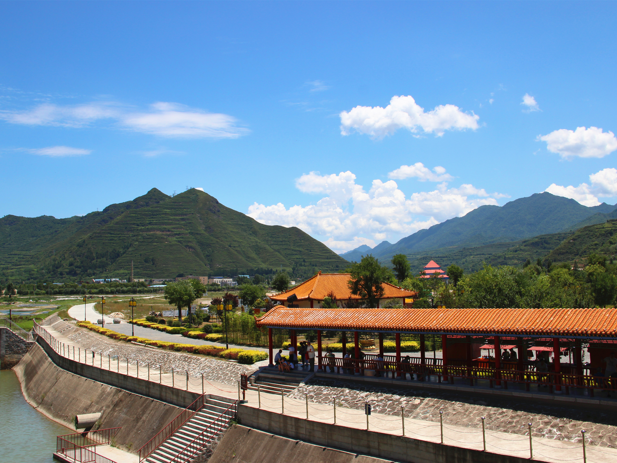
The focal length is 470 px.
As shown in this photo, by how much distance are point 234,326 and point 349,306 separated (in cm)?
1168

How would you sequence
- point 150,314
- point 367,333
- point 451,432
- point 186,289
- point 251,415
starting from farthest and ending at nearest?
point 150,314, point 186,289, point 367,333, point 251,415, point 451,432

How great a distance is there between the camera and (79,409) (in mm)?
30883

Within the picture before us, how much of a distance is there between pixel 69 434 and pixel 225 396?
10777 mm

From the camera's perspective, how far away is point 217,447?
19693mm

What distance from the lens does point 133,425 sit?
1012 inches

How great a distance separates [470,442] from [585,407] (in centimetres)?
441

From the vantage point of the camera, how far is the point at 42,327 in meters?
56.9

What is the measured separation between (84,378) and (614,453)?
32.6 meters

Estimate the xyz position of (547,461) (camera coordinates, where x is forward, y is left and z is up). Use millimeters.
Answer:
(12388, -6252, -6026)

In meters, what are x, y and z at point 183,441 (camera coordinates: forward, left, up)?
(21.14, 5.60, -9.42)

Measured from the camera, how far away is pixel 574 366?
57.9 ft

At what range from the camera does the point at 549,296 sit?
37.8 metres

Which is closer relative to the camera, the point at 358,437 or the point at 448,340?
the point at 358,437

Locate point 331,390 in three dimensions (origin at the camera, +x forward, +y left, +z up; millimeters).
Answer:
(21188, -1016, -7154)

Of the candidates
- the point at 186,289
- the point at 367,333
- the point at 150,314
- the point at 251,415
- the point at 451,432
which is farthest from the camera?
the point at 150,314

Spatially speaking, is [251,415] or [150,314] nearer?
[251,415]

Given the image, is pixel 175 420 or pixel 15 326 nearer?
pixel 175 420

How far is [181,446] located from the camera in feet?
68.6

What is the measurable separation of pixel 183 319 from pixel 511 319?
4942 centimetres

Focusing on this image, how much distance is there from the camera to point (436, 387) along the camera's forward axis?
19.1m

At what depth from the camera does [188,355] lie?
3192 cm

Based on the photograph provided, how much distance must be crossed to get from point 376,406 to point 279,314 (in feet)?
26.1
